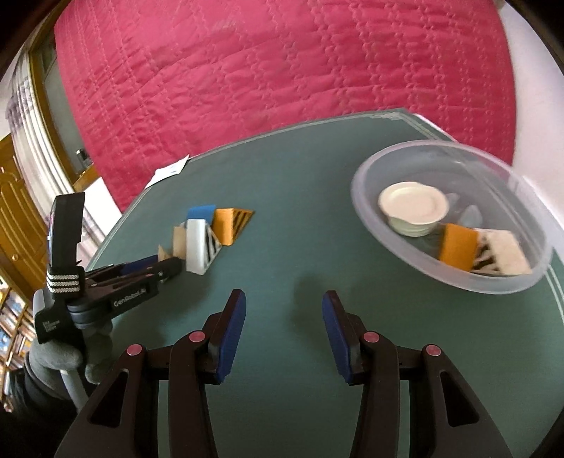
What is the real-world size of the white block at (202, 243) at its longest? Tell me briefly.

About 2.2 inches, I think.

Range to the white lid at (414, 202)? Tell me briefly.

Approximately 6.7 inches.

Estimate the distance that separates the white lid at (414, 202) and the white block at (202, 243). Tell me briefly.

I get 8.3 inches.

